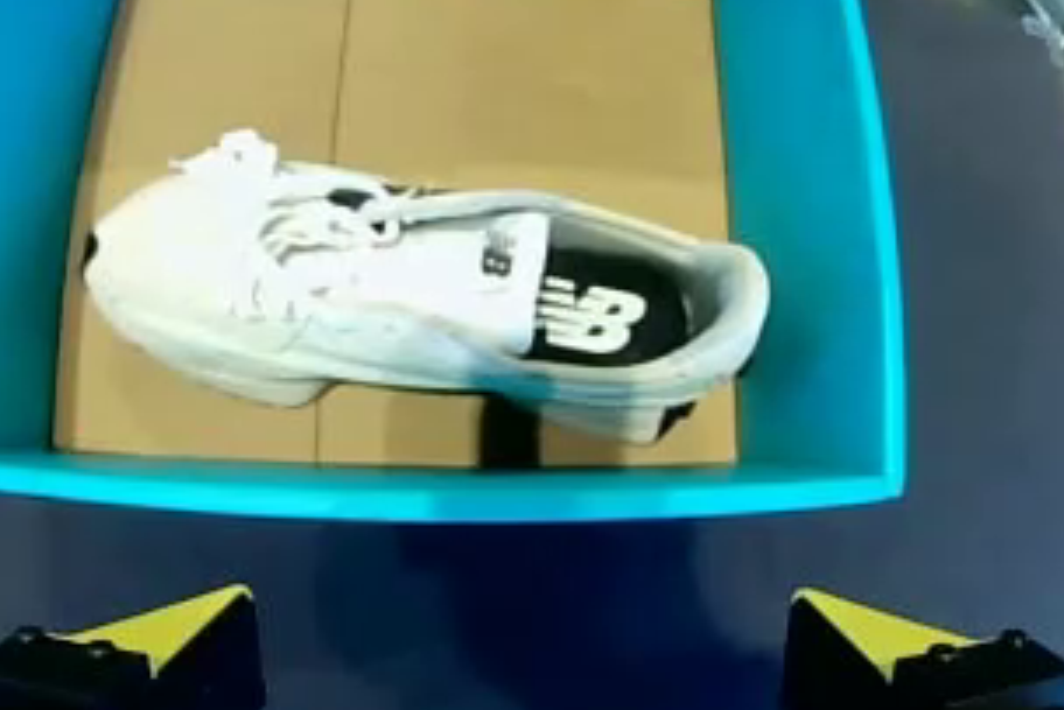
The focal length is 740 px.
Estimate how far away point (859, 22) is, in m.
0.259
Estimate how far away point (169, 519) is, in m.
0.330
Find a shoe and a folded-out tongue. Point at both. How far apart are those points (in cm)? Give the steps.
Shoe: pixel (271, 278), depth: about 26.5 cm
Folded-out tongue: pixel (470, 278), depth: about 25.7 cm
Difference in the image plane: about 7.6 cm
Depth difference = 26.5 - 25.7 = 0.8 cm
Distance = sqrt(difference in the image plane^2 + depth difference^2) = sqrt(7.6^2 + 0.8^2) = 7.6 cm
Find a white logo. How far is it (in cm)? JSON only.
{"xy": [596, 316], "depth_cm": 32.2}
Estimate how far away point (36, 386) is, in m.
0.307
